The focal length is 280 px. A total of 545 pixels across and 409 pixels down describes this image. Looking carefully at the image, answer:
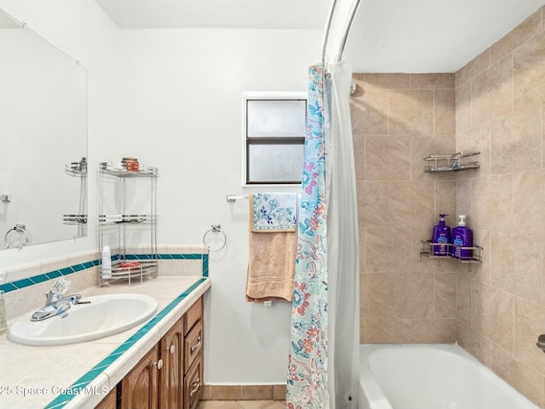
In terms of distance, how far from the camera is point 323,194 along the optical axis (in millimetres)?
1352

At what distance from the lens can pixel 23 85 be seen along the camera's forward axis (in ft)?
4.16

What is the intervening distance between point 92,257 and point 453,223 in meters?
2.28

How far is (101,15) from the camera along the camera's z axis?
1.81m

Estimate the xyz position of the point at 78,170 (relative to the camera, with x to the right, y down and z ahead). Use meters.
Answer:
(-1.08, -0.19, 1.60)

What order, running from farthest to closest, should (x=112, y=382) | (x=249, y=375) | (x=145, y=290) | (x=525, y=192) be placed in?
1. (x=249, y=375)
2. (x=145, y=290)
3. (x=525, y=192)
4. (x=112, y=382)

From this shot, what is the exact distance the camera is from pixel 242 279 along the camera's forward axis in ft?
6.37

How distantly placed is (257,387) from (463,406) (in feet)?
4.13

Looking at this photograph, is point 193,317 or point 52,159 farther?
point 193,317

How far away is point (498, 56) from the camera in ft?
4.69

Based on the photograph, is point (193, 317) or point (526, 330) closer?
point (526, 330)

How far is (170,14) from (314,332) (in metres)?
2.11

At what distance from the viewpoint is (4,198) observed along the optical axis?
1.18 m

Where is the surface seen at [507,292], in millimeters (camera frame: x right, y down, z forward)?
(1217, 457, 1385)

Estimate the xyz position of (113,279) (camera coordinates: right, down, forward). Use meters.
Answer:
(-0.95, 0.45, 1.72)

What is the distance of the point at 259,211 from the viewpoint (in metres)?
1.83

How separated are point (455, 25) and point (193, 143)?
1650 mm

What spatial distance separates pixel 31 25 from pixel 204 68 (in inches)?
35.1

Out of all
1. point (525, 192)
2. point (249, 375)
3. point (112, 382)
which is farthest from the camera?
point (249, 375)

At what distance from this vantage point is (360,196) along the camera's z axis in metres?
1.82

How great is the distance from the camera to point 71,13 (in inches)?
62.3

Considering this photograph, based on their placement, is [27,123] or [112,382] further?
[27,123]

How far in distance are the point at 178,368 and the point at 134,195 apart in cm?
113
